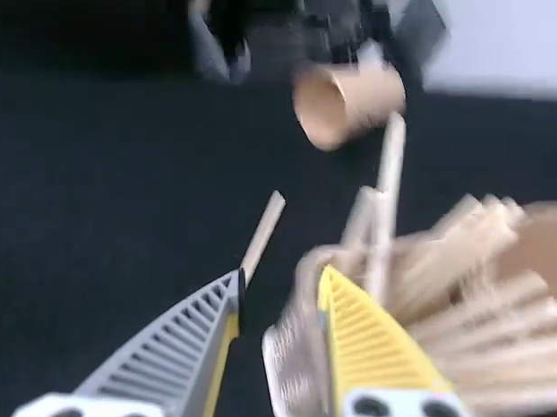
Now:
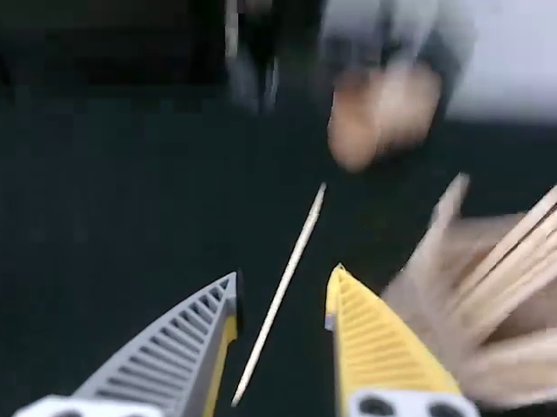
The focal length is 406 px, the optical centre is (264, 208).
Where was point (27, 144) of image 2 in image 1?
out of view
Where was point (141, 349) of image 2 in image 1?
on the gripper
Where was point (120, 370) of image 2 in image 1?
on the gripper
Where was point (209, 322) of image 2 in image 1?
on the gripper
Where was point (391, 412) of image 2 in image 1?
on the gripper
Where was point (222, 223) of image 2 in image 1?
[169, 245]
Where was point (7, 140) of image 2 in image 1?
out of view
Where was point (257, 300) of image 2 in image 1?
hidden
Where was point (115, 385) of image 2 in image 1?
on the gripper
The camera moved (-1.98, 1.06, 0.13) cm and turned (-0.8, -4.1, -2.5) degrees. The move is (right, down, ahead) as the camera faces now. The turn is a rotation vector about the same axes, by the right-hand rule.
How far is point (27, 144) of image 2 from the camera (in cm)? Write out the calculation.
In image 1: out of view, so can't triangulate
Depth: about 36.2 cm
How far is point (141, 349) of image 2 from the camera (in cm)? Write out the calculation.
In image 1: it moves with the camera, so can't triangulate
Depth: about 9.2 cm
